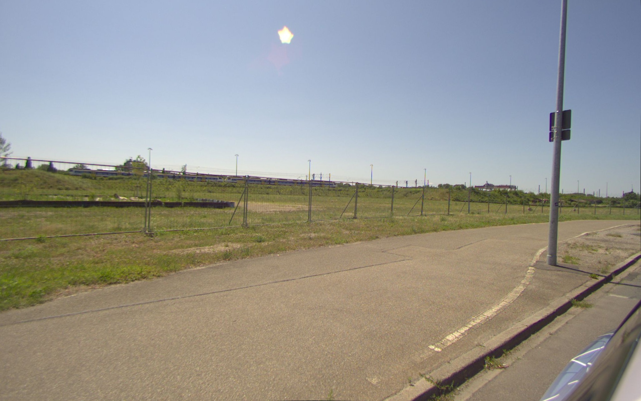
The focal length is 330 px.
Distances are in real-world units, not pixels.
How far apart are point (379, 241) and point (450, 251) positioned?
6.50 feet

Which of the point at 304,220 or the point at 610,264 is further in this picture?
the point at 304,220

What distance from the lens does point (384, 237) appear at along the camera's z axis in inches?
417

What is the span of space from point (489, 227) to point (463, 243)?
662 centimetres

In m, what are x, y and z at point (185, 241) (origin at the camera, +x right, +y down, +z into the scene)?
(-3.46, 1.14, 8.78)

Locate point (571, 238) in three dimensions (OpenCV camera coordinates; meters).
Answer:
(10.33, 1.63, 13.42)

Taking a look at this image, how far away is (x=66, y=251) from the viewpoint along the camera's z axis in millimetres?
6734

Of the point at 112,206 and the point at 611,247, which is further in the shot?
the point at 112,206

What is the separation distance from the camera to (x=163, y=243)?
880 centimetres

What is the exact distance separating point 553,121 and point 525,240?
5188 mm

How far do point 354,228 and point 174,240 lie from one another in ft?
22.2

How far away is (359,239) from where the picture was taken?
9831 millimetres

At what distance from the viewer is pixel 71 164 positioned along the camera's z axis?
8.42 metres

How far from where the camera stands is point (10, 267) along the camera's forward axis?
204 inches

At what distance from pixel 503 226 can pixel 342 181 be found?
8078 millimetres

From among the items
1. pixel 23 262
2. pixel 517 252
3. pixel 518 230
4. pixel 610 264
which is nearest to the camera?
pixel 23 262

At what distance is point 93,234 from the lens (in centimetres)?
964

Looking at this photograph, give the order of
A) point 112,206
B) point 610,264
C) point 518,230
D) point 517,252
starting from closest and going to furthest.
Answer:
point 610,264 < point 517,252 < point 518,230 < point 112,206

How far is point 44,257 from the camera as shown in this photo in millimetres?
6360

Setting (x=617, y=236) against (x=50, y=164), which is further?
(x=617, y=236)

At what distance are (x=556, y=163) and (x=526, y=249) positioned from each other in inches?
118

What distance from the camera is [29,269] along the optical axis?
5.17 meters

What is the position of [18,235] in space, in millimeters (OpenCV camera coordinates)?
(-8121, 1005, 9047)
